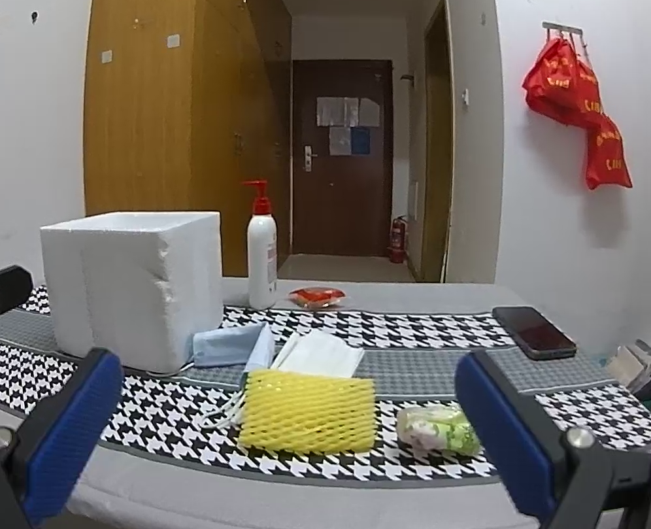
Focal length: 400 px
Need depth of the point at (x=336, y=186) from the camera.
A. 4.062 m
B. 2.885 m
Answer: A. 4.062 m
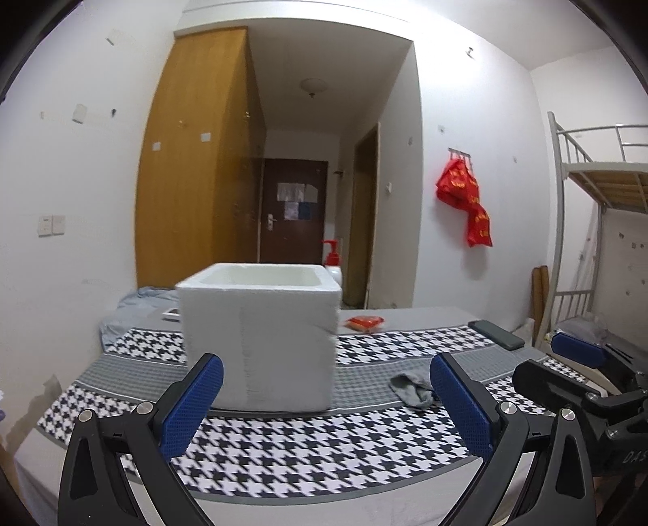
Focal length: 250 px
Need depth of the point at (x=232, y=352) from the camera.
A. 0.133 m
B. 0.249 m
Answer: B. 0.249 m
